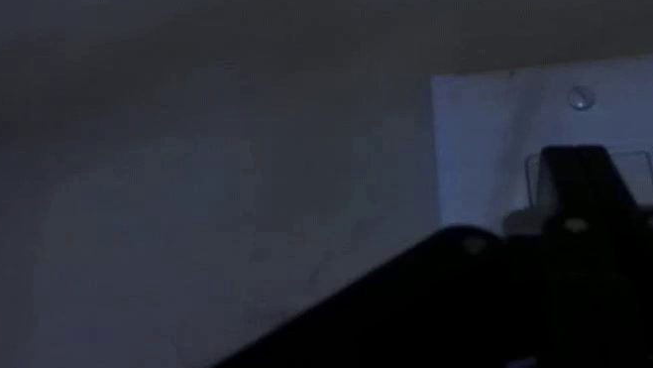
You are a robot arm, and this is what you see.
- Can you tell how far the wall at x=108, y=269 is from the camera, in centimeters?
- 20.7 centimetres
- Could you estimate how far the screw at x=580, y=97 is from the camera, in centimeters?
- 18.3 centimetres
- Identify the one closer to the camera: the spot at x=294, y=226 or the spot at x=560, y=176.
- the spot at x=560, y=176
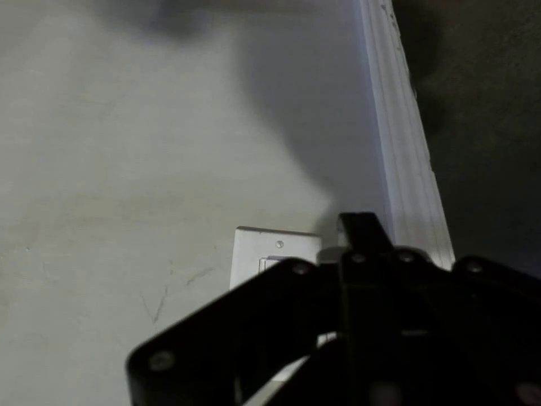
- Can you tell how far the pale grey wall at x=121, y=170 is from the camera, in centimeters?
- 40.0 centimetres
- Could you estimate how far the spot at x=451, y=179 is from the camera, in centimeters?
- 186.4 centimetres
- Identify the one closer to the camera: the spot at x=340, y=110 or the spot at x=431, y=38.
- the spot at x=340, y=110
